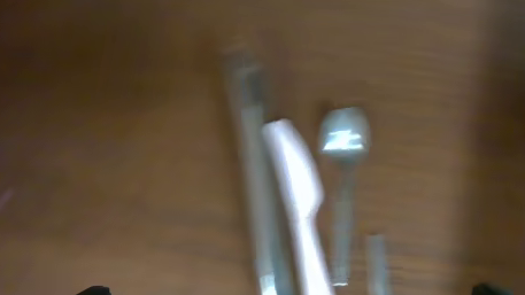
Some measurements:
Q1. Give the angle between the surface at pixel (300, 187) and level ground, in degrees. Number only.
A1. 2

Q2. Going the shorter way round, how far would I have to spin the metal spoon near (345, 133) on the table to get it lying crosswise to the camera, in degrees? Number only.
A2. 81

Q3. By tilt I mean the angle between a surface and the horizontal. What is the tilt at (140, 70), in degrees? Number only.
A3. 0

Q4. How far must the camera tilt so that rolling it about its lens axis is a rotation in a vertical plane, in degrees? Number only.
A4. 72

